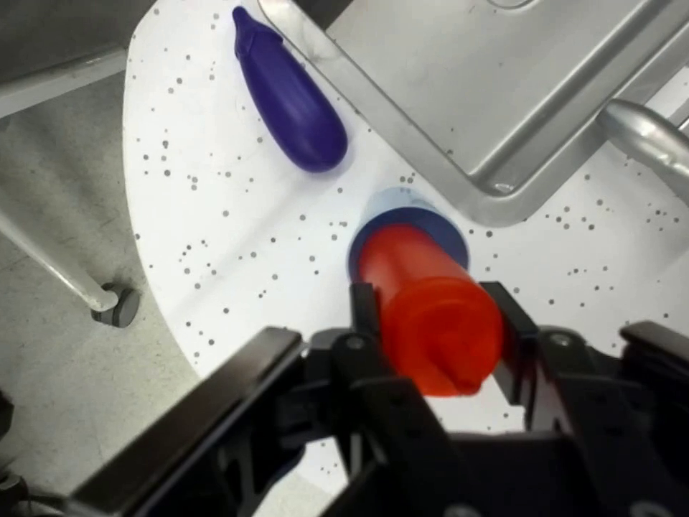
What's the front-to-back distance from the sauce bottle at pixel (433, 308) to the sink at pixel (494, 86), relative to the camera, in millimetres? Tell me briefly.
=> Around 177 millimetres, I think.
Tell me how far into the scene the spot at pixel (591, 134) sits, measured from the camera. (Unit: millimetres) Tell me briefly.
=> About 256 millimetres from the camera.
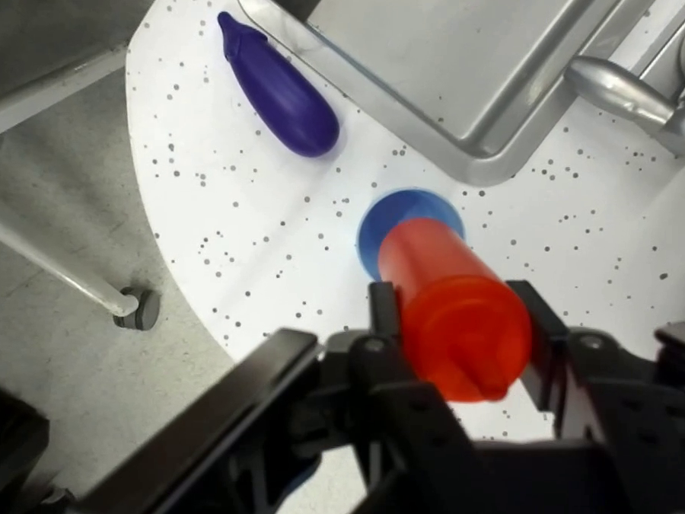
What's the front-to-back distance from the spot at pixel (367, 243) to the spot at pixel (526, 178), relative to the camera, in millimetres? Tell me briefly.
=> Around 60 millimetres, I think.
Tell me how far into the scene the white counter at pixel (559, 234) sits, measured from the camera. (Unit: millimetres) Tell me briefly.
=> About 306 millimetres from the camera.
